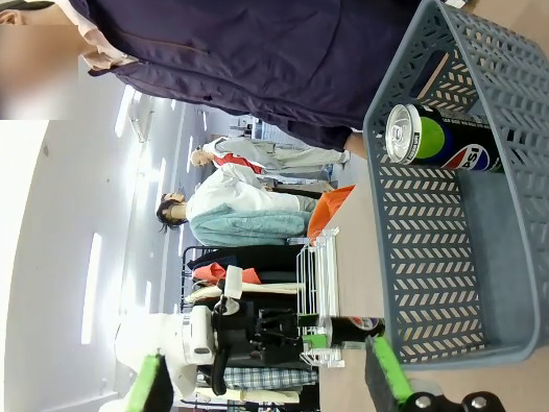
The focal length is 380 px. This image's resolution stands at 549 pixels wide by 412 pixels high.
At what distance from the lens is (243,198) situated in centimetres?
204.7

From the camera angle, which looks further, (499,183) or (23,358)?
(23,358)

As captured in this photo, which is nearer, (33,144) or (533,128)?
(533,128)

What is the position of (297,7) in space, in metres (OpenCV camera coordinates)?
(0.035, -0.299, 0.516)

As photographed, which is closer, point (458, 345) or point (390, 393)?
point (390, 393)

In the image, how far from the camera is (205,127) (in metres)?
5.171

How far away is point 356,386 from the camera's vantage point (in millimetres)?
794

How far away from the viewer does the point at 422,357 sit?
35.5cm

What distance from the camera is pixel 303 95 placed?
61.8cm

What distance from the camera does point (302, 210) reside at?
2.108 m

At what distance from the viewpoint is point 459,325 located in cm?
37.4

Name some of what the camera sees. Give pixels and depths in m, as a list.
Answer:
- basket (526,189): 0.207 m

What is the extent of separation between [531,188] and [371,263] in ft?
1.994

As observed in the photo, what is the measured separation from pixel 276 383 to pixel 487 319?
1.823 meters

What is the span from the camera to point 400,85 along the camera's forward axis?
15.58 inches

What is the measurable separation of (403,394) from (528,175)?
0.626 ft

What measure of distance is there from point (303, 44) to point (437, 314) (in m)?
0.430

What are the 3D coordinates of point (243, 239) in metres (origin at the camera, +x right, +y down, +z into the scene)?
(-0.172, 0.186, 2.100)
